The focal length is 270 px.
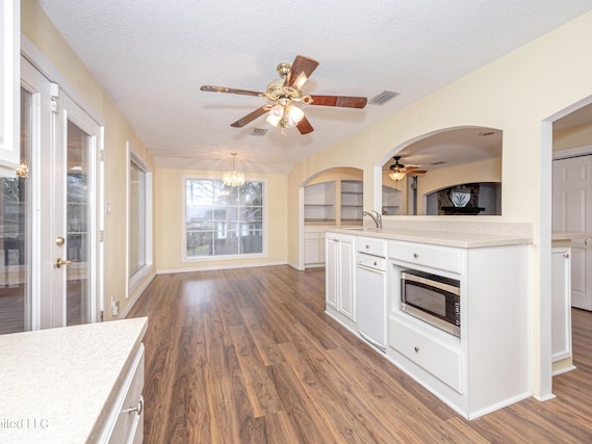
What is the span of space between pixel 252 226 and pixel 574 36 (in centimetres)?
565

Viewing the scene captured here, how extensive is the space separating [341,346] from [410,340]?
685 mm

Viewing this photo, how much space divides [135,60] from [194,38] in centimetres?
60

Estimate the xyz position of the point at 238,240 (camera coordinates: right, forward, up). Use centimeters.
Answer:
(-137, 632, -45)

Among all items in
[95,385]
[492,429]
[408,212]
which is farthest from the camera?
[408,212]

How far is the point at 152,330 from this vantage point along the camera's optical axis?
279cm

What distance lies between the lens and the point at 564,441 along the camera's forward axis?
1465 millimetres

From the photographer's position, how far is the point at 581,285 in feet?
11.2

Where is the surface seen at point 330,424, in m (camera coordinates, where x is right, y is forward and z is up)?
(0.20, 1.57, -1.20)

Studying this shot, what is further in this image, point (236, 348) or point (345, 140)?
point (345, 140)

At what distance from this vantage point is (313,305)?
12.0 ft

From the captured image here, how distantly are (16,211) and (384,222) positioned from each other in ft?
10.7

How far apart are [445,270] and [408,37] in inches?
62.7

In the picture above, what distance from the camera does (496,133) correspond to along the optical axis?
12.6 feet

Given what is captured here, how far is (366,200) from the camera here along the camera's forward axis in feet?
11.6

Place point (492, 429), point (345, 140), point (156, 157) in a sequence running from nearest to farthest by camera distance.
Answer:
point (492, 429)
point (345, 140)
point (156, 157)

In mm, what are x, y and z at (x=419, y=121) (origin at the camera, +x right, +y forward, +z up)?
(1275, 2768, 1039)

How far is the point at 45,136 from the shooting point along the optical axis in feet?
5.19

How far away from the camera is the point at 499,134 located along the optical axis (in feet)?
12.8

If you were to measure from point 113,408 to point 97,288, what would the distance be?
2116mm

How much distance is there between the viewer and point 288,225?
6607 millimetres

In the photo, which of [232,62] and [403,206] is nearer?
[232,62]
